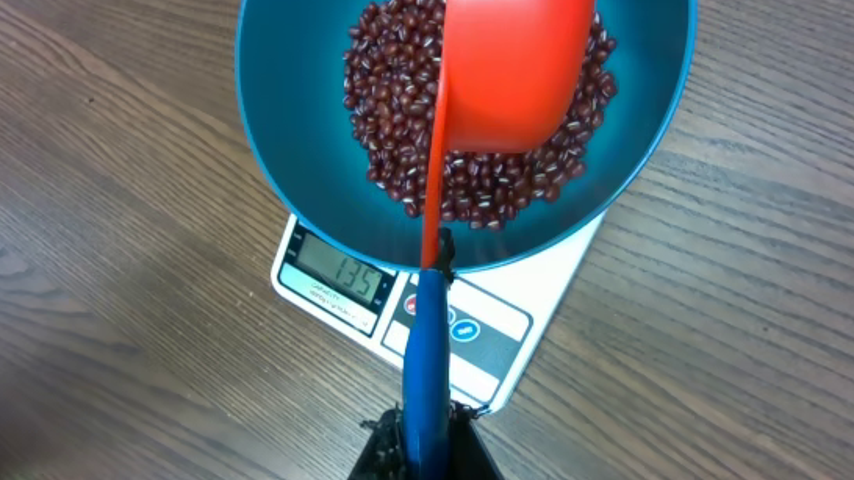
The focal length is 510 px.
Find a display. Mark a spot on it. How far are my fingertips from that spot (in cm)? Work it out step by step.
Where the fingertips would meet: at (439, 439), depth ≈ 9.5 cm
Display: at (335, 271), depth ≈ 28.4 cm
Forward = object depth - fingertip depth = 28.4 - 9.5 = 18.9 cm
Right of the fingertips ≈ -5.8 cm
Down from the fingertips ≈ -2.4 cm
Straight-line distance = √(forward² + right² + down²) = √(18.9² + (-5.8)² + (-2.4)²) = 19.9 cm
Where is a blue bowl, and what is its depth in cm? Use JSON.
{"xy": [299, 13], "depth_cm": 22.0}
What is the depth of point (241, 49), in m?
0.20
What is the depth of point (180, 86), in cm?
33.1
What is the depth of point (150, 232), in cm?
33.9
